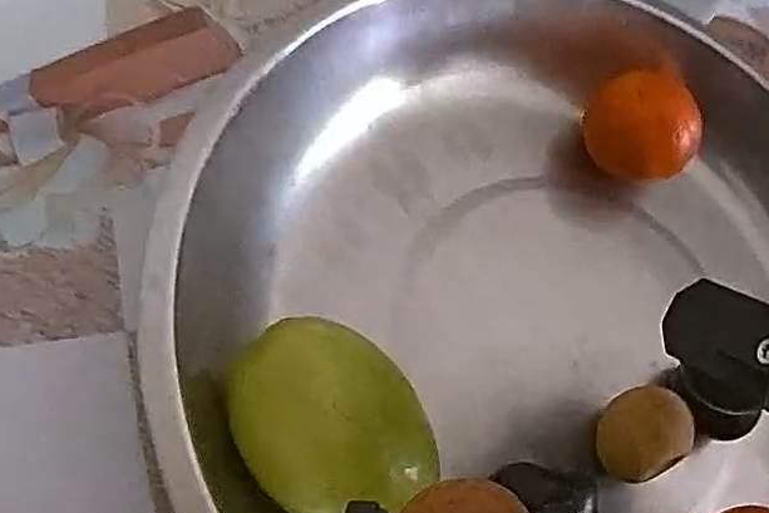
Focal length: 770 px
### In Hebrew reading order, which of the small brown fruit at (650, 425) or the green fruit at (329, 425) would be read last?
The green fruit

### If sunlight bounced off a mirror at the small brown fruit at (650, 425) and landed on the green fruit at (329, 425), which way in the frame would the reflected light travel, left or right?
Left

